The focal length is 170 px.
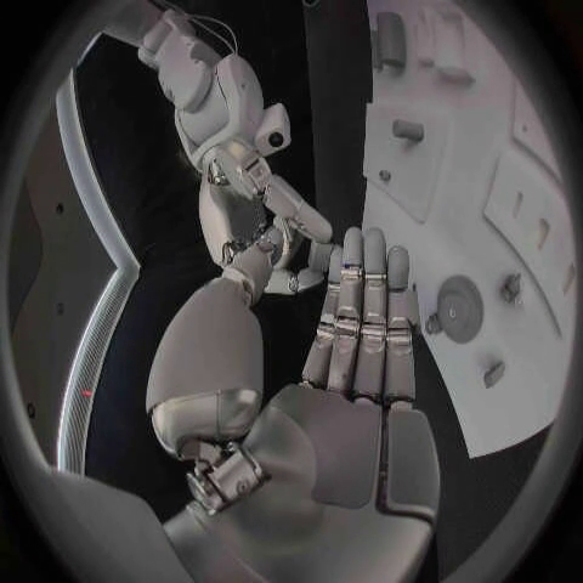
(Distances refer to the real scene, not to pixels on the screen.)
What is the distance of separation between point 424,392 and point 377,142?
320 millimetres

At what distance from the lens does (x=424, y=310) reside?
7.74 inches

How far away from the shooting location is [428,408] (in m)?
0.186

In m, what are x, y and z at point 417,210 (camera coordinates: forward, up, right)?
(0.166, 0.082, 0.155)

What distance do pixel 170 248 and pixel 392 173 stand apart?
5.848 ft

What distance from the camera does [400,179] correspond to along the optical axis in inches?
6.94

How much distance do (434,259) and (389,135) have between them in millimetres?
144

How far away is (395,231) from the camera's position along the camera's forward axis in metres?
0.232

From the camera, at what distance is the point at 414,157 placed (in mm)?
138

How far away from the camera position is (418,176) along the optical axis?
144mm

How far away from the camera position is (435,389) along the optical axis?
176mm

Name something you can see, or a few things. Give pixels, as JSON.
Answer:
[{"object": "round disc", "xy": [460, 305]}]

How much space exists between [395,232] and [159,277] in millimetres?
1668

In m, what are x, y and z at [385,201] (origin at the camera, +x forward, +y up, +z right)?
(0.235, 0.121, 0.152)

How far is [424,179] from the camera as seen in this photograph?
0.137m
